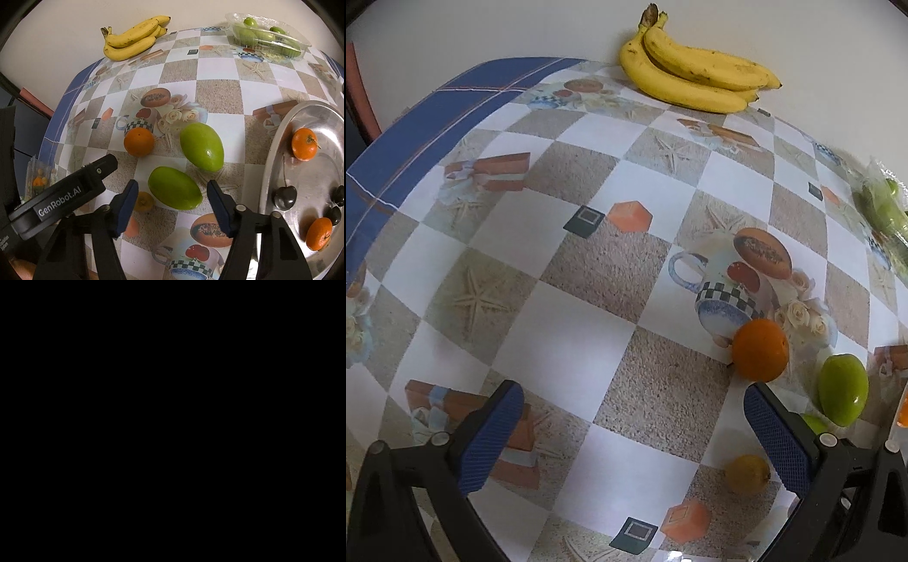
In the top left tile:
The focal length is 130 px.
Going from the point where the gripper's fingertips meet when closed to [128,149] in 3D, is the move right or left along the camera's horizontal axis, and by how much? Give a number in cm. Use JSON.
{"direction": "left", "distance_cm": 5.3}

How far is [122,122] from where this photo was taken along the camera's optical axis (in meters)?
0.208

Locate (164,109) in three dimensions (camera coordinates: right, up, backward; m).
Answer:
(-0.010, 0.057, -0.187)

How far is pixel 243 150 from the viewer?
0.435 feet

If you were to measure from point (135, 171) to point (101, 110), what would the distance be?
0.553 feet

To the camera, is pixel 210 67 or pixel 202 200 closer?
pixel 202 200

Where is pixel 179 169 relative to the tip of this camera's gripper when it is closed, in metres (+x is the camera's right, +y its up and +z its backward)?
(0.008, 0.012, -0.023)

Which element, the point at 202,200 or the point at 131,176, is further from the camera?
the point at 131,176

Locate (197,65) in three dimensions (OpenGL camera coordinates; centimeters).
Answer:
(4.6, 14.4, -19.6)

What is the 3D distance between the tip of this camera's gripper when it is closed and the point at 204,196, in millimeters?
38

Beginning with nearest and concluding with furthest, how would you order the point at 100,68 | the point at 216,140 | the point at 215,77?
1. the point at 216,140
2. the point at 215,77
3. the point at 100,68

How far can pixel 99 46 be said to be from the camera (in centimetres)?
35.0

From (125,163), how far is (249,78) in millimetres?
227

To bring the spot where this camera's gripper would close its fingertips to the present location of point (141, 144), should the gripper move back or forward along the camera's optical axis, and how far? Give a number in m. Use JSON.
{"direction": "forward", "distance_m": 0.021}

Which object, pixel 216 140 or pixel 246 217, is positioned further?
pixel 216 140

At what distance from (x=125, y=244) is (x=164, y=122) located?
0.592 feet

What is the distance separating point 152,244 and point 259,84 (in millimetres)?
263

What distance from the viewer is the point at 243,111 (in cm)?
14.6

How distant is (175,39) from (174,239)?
41.5cm

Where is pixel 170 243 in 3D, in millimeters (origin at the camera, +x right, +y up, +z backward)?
(-1, -110, -123)

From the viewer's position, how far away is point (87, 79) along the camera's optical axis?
1.195 ft

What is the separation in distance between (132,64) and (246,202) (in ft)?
1.162

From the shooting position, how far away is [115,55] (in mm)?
287

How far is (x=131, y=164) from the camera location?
0.577 ft

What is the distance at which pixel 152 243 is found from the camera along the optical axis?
0.129m

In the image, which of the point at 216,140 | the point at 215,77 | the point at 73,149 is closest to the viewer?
the point at 216,140

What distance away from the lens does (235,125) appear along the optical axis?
0.144m
